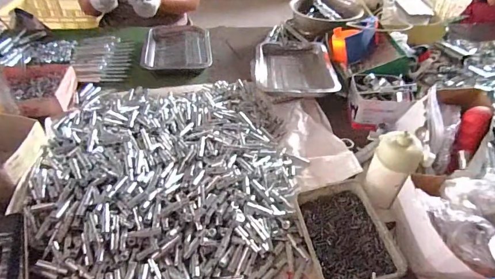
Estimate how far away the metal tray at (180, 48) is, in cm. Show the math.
Endpoints: (142, 48), (211, 47)
Actual span ≈ 20.4 cm
Span in the image = √((211 - 142)² + (48 - 47)²) = 69 px
Focal length ≈ 340 px
Distance from the camera = focal length · actual span / span in the image = 340 · 20.4 / 69 = 100.5 cm
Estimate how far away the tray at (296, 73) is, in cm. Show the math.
Endpoints: (251, 72), (336, 73)
Actual span ≈ 21.0 cm
Span in the image = √((336 - 251)² + (73 - 72)²) = 85 px
Distance from the camera = focal length · actual span / span in the image = 340 · 21.0 / 85 = 84.0 cm
